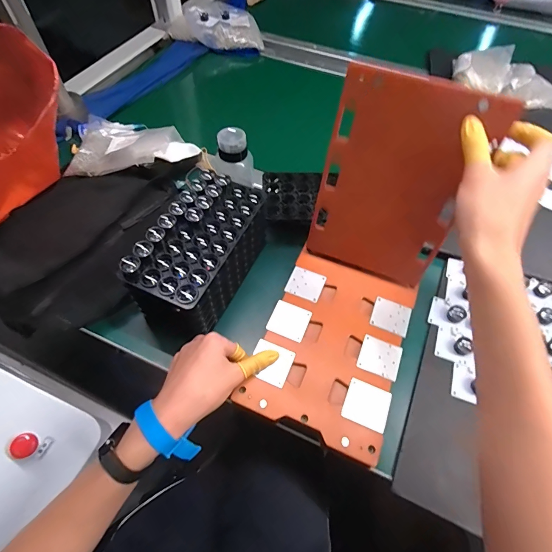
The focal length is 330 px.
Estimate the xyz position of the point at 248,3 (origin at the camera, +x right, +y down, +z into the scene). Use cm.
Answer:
(-8.5, -84.3, 103.0)

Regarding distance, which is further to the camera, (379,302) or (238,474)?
(238,474)

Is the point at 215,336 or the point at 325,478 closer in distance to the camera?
the point at 215,336

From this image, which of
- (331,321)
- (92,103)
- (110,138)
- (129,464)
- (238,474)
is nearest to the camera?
(129,464)

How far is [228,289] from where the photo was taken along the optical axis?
45.3cm

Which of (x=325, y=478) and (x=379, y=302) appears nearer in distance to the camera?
(x=379, y=302)

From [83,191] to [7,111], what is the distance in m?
0.17

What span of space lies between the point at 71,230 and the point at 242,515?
0.48 m

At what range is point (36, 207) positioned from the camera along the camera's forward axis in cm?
49.9

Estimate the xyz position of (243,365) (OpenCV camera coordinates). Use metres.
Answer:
(-0.037, 0.102, 0.379)

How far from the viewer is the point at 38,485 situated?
444 mm

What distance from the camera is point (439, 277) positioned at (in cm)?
49.9

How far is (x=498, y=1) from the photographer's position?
40.58 inches

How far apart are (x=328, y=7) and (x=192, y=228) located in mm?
1159

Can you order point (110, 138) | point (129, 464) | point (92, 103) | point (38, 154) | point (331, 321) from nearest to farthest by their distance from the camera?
point (129, 464), point (331, 321), point (38, 154), point (110, 138), point (92, 103)

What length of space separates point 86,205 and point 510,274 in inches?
21.66

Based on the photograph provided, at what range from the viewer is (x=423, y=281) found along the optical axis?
19.44 inches

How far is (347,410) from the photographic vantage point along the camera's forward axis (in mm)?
372

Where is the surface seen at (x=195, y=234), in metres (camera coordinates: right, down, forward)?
(-0.098, -0.051, 0.409)

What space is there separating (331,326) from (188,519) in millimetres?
370

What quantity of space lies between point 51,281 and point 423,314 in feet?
1.70

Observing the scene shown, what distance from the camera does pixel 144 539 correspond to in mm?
493

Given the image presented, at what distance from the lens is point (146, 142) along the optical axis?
22.70 inches
